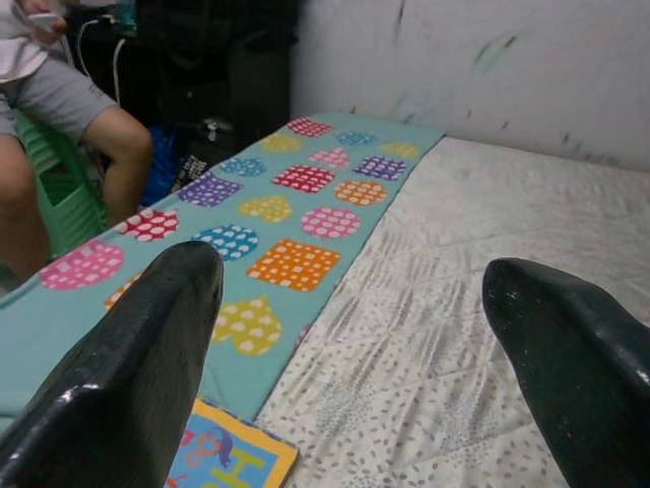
Could you estimate how far the spot at (x=537, y=332) is from the camera, in centimeters? Answer: Depth: 7.9 cm.
Which has the larger distance to the camera, the spot at (x=339, y=428) or the spot at (x=618, y=174)? Answer: Looks like the spot at (x=618, y=174).
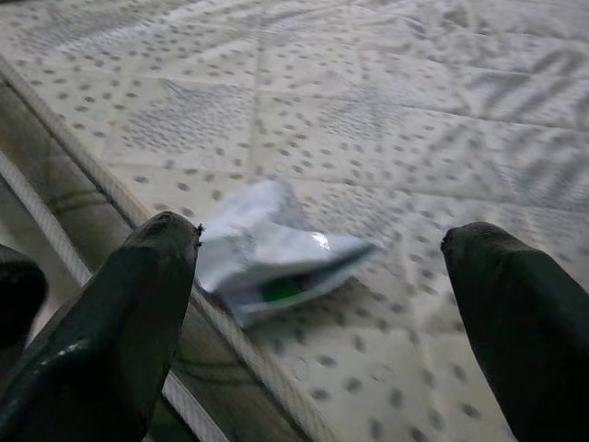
Could you estimate how far the spot at (x=158, y=210) is from the camera, in centimeters? Answer: Depth: 23.3 cm.
Which has the larger distance to the camera, the spot at (x=32, y=87) or the spot at (x=187, y=417)? Answer: Looks like the spot at (x=32, y=87).
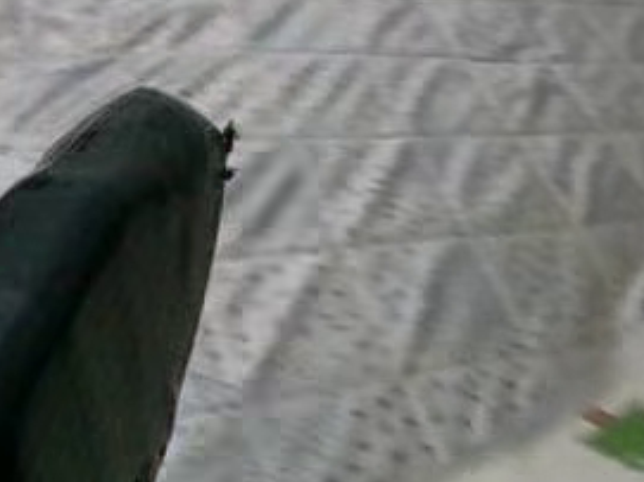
Could you estimate how far the spot at (x=433, y=335) is from the camera, in centimeters? Answer: Depth: 62.1 cm.
Which has the larger distance to the camera, the spot at (x=364, y=447) or the spot at (x=79, y=62)? Answer: Looks like the spot at (x=79, y=62).
